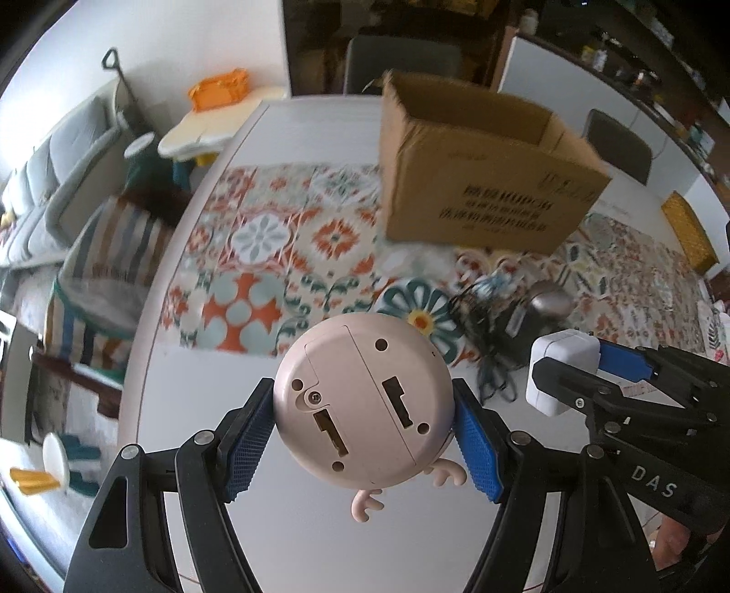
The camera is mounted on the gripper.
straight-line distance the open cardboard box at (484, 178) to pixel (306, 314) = 21.0 centimetres.
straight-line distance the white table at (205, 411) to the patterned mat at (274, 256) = 18.0 centimetres.
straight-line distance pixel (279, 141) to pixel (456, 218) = 34.1 centimetres.
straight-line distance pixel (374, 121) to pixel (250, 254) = 36.0 centimetres.
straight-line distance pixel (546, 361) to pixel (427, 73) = 93.8 centimetres.
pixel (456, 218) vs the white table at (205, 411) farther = Pixel (456, 218).
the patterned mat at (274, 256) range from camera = 29.8 centimetres.
